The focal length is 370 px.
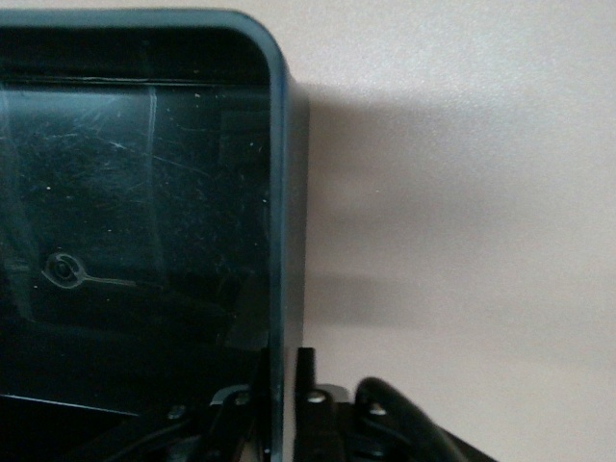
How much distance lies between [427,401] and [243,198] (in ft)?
0.54

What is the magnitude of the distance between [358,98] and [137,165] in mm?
121

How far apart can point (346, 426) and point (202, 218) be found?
0.14 metres

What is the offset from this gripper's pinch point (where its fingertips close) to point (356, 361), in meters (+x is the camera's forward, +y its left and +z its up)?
(0.060, -0.039, -0.018)

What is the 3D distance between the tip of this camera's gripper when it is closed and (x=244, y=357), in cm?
7.1

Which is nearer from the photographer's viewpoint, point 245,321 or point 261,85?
point 261,85

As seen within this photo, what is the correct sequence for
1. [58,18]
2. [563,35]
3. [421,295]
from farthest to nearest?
1. [421,295]
2. [563,35]
3. [58,18]

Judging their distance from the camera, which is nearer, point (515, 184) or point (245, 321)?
point (515, 184)

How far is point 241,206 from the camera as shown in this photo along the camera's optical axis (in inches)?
7.81

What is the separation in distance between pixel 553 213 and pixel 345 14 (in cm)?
13.7

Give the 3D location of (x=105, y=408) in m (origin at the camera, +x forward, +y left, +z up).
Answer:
(0.252, 0.140, -0.120)

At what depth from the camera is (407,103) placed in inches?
6.89

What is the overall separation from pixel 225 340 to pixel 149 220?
0.273 feet

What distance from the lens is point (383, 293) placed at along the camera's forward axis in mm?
207

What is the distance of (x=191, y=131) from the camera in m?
0.19

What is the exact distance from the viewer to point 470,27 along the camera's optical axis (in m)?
0.16

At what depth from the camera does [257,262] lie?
0.680ft

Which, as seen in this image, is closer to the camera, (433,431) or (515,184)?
(433,431)

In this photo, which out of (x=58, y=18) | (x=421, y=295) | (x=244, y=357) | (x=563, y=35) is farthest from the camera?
(x=244, y=357)

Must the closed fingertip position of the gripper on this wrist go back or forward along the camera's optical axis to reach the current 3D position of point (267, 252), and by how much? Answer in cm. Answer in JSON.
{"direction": "forward", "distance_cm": 4.1}

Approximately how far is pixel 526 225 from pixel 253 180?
139 millimetres

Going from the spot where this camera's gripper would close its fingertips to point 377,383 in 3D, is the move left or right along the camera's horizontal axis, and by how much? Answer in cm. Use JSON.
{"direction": "right", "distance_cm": 3.5}

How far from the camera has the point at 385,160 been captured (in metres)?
0.18

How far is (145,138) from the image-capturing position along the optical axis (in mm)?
194

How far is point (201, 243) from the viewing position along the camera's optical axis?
0.685 feet

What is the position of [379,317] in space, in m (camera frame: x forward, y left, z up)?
(0.212, -0.039, -0.048)

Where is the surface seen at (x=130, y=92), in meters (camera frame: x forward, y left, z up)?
(0.187, 0.091, 0.071)
